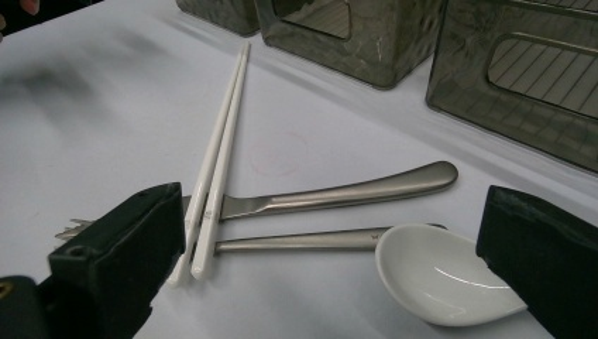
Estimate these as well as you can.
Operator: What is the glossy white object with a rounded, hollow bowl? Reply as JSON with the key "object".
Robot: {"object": "spoon"}
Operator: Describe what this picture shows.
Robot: A pair of white chopsticks, a white spoon and metal cutlery lie on a pale tabletop between two black gripper fingers, with smoky see-through bins behind.
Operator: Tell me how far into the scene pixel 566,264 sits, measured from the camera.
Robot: 0.063 m.
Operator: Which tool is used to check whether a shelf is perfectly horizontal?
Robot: A spirit level.
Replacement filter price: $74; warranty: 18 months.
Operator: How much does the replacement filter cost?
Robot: The replacement filter costs $74.
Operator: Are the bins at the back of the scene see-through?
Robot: Yes, they are see-through.
